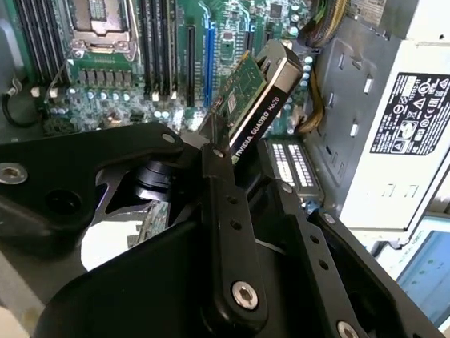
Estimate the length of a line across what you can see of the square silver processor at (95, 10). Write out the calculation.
Real size ≈ 7.6 cm
Edges: (60, 13), (133, 7)
Apparent size = √((133 - 60)² + (13 - 7)²) = 73 px
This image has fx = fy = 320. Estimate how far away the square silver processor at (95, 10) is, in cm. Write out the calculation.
Distance = focal length · real size / apparent size = 320 · 7.6 / 73 = 33.3 cm
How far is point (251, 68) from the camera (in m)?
0.15
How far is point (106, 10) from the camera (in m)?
0.32
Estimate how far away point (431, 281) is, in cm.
55.4
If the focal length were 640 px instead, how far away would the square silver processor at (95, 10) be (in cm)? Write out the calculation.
Distance = focal length · real size / apparent size = 640 · 7.6 / 73 = 66.6 cm
